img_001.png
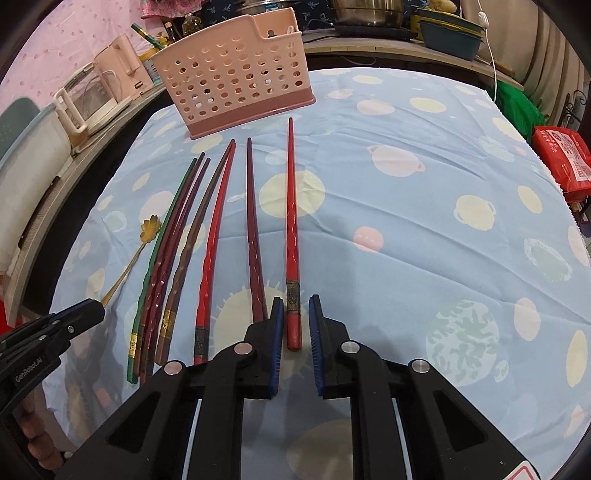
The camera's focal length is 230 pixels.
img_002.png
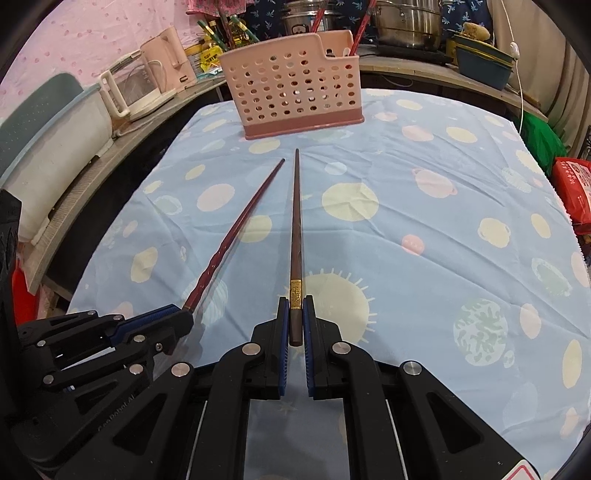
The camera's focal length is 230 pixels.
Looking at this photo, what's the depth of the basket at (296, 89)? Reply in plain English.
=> The camera is 25 cm from the basket at (296, 89).
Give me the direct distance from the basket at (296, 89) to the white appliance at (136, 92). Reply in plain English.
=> Roughly 54 cm in a straight line.
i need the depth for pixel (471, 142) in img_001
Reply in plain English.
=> Around 17 cm.
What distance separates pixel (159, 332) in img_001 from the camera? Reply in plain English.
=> Close to 13 cm.
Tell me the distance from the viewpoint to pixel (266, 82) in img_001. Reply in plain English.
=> Pixel (266, 82) in img_001 sits about 23 cm away.
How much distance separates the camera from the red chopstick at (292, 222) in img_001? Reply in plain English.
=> It's roughly 16 cm from the lens.
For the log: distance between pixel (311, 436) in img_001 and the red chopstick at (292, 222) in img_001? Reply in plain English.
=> It comes to 13 cm.
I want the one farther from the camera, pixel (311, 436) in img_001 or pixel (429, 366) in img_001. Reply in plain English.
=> Probably pixel (311, 436) in img_001.
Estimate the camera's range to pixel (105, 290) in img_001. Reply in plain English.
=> 16 cm from the camera.
